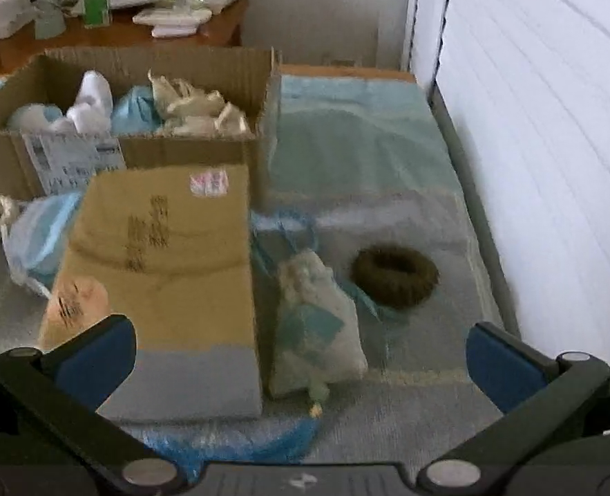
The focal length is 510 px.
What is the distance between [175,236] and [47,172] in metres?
0.157

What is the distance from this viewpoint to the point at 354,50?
1.051 metres

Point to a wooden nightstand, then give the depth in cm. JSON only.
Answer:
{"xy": [128, 34], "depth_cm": 78.2}

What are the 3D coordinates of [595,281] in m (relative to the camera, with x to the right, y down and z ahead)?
(0.131, 0.017, 0.208)

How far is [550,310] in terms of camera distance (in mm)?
253

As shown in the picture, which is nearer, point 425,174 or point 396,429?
point 396,429

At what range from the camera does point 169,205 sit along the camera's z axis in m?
0.264

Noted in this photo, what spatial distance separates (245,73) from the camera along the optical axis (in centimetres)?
41.4

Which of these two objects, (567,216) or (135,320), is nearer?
(135,320)

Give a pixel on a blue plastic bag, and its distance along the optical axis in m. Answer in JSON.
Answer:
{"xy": [252, 443], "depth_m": 0.230}

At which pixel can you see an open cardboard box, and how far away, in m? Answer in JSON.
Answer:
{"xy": [10, 152], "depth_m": 0.324}

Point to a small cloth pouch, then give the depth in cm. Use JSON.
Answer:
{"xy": [318, 325], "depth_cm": 25.2}

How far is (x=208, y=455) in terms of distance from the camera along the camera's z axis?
0.222 metres

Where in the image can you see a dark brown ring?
(395, 277)

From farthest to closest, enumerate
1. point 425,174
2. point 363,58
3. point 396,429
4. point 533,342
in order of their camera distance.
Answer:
point 363,58
point 425,174
point 533,342
point 396,429

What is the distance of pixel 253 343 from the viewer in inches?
8.06

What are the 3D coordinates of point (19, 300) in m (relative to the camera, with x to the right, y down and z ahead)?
(-0.180, 0.036, 0.291)

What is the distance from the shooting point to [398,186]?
14.72 inches

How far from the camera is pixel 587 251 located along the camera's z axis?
0.710 feet

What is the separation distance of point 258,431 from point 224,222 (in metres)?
0.104

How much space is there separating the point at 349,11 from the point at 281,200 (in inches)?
30.80

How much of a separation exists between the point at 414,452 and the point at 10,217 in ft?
1.005

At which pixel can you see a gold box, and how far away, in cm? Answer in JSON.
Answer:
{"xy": [162, 270], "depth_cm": 23.0}
